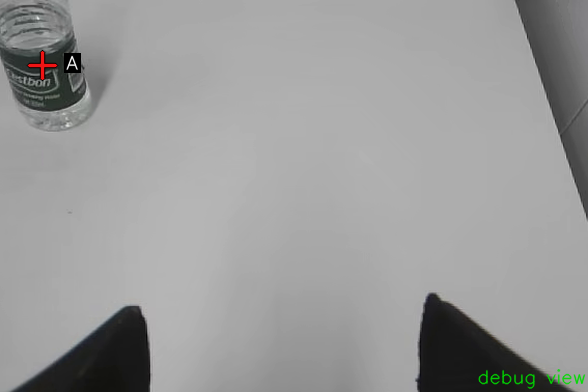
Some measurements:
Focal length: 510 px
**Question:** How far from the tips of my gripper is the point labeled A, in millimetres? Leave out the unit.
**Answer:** 382

